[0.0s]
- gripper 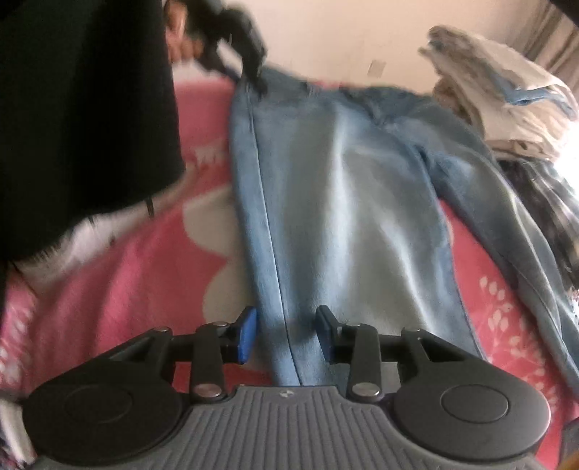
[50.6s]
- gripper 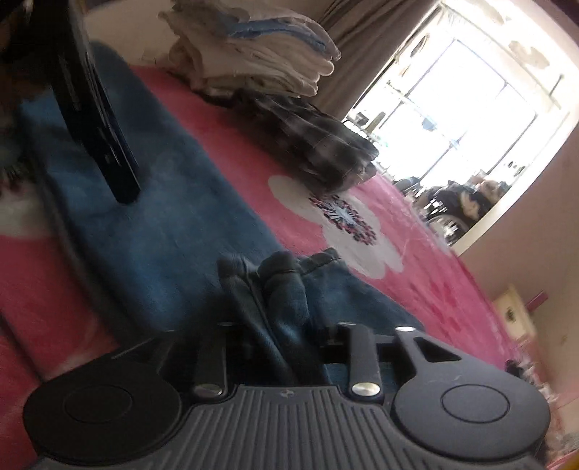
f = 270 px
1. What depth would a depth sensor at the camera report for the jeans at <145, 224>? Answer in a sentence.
The jeans at <145, 224> have a depth from the camera of 6 inches.
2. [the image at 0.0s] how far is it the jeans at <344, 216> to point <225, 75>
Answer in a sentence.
Measured in 3D, the distance from the jeans at <344, 216> to point <225, 75> is 11 inches.
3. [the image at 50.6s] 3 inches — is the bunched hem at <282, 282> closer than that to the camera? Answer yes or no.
no
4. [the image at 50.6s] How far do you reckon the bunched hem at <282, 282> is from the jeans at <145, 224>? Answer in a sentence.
The straight-line distance between the bunched hem at <282, 282> and the jeans at <145, 224> is 4 inches.
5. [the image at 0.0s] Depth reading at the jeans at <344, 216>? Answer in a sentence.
The camera is separated from the jeans at <344, 216> by 9 inches.
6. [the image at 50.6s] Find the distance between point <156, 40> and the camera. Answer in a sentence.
From the lens, point <156, 40> is about 36 inches away.
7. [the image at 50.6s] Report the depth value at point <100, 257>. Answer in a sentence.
From the lens, point <100, 257> is about 5 inches away.
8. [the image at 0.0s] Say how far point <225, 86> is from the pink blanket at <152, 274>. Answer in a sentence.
The real-world distance between point <225, 86> and the pink blanket at <152, 274> is approximately 13 inches.
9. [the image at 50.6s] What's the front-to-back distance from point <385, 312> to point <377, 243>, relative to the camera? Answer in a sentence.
Relative to the camera, point <377, 243> is deeper than point <385, 312> by 9 inches.
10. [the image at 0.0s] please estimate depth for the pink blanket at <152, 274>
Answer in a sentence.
The camera depth at the pink blanket at <152, 274> is 7 inches.
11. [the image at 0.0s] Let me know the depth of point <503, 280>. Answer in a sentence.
The picture puts point <503, 280> at a depth of 9 inches.
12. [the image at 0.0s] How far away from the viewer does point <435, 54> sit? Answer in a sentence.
The range from the camera to point <435, 54> is 15 inches.
